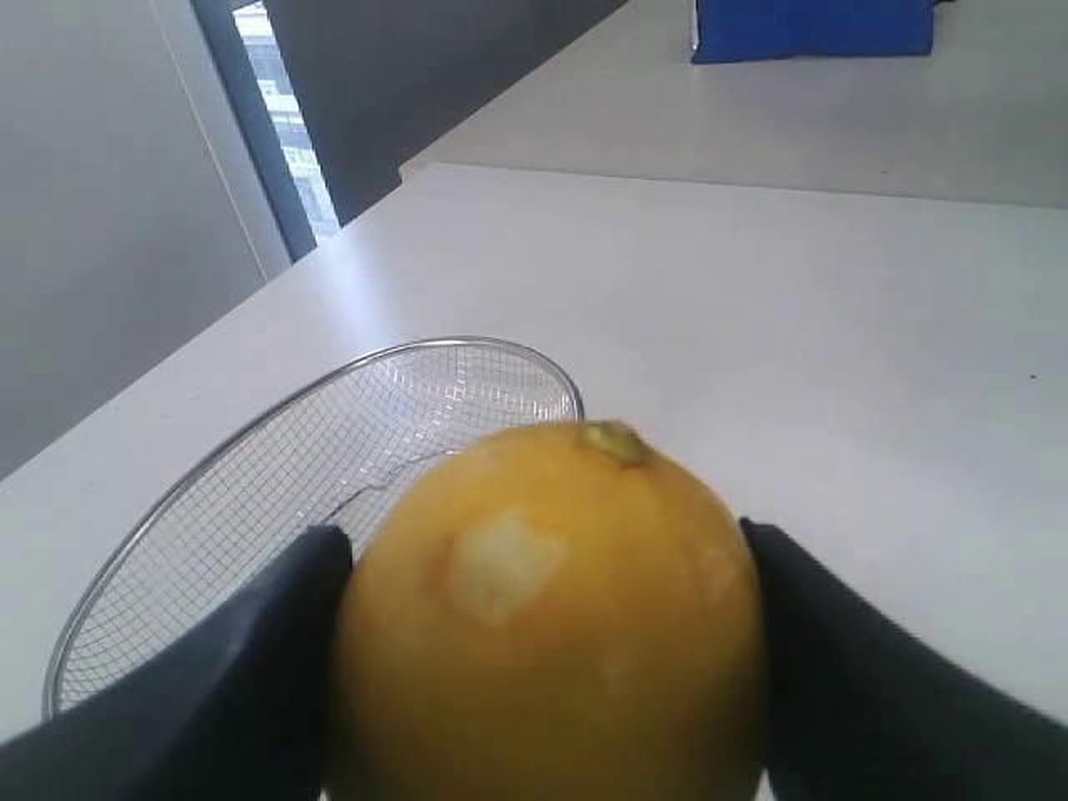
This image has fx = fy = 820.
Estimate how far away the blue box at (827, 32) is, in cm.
90.1
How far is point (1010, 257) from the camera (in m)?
0.592
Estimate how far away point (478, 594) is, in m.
0.086
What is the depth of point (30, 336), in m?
0.941
